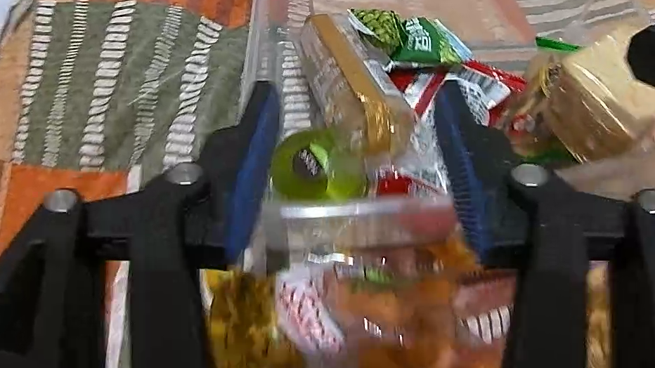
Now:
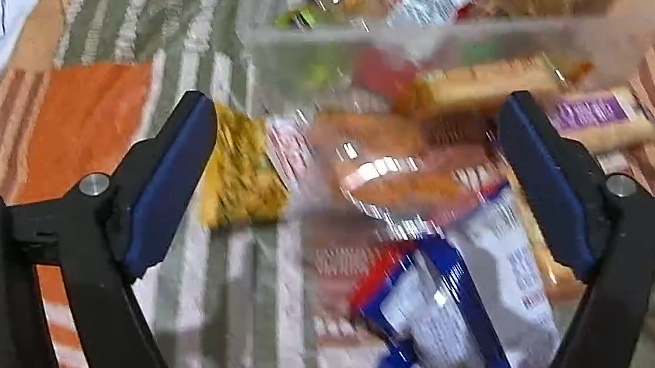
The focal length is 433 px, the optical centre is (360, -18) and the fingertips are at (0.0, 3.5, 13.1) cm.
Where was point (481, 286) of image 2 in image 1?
out of view
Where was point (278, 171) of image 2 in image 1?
[293, 339]
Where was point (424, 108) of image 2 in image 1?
[461, 266]
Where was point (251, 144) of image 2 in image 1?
[260, 314]
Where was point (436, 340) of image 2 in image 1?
out of view
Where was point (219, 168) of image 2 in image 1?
[226, 345]
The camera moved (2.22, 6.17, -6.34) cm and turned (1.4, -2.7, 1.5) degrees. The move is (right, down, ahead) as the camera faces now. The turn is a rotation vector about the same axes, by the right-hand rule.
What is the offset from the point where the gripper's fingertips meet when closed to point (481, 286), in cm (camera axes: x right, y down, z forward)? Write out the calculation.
In image 1: out of view, so can't triangulate
Depth ≈ 13.2 cm
Right of the camera ≈ 4.7 cm
Down from the camera ≈ 11.8 cm
From the fingertips = (right, down, depth) − fingertips = (4.7, 11.8, 13.2) − (0.0, 3.5, 13.1) = (4.7, 8.3, 0.1) cm
Between the fingers? no
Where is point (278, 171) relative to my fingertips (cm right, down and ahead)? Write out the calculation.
In image 1: (293, 339)
Lens distortion: too large to triangulate
Depth ≈ 19.3 cm
Right of the camera ≈ -4.0 cm
Down from the camera ≈ 9.2 cm
From the fingertips = (right, down, depth) − fingertips = (-4.0, 9.2, 19.3) − (0.0, 3.5, 13.1) = (-4.0, 5.7, 6.2) cm
Between the fingers? no
